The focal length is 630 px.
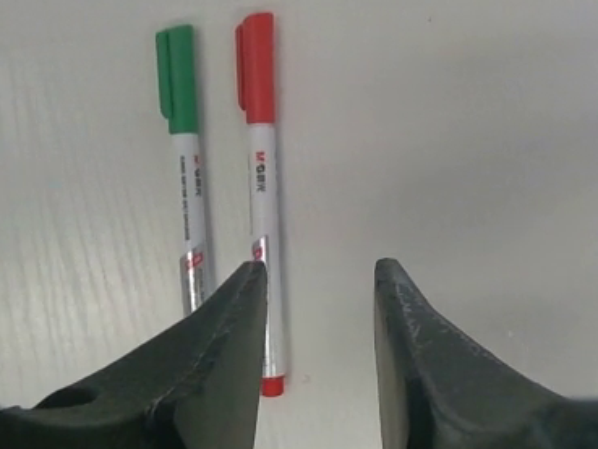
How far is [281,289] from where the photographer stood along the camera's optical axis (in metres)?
0.244

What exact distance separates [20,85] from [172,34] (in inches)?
2.35

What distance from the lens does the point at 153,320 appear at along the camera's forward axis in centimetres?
24.2

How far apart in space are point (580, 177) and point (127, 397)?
0.220 metres

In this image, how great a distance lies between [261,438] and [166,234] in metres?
0.085

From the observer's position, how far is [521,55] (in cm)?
24.5

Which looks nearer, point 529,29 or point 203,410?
point 203,410

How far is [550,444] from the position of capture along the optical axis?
0.040 m

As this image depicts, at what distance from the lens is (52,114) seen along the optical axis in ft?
0.782

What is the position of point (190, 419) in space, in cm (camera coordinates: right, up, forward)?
(-1.4, -2.5, 8.6)

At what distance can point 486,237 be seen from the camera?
24.7 centimetres

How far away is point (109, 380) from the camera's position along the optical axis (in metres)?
0.086

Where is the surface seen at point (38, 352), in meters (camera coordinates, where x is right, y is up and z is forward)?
(-0.094, -0.046, 0.241)

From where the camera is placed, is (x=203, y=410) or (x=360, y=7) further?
(x=360, y=7)

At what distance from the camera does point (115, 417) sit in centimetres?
6.8

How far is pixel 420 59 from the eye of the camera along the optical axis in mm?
243

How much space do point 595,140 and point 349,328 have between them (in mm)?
126

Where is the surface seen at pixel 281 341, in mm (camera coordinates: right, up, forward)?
(-6, -43, 242)

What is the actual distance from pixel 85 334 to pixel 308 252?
8.7 centimetres
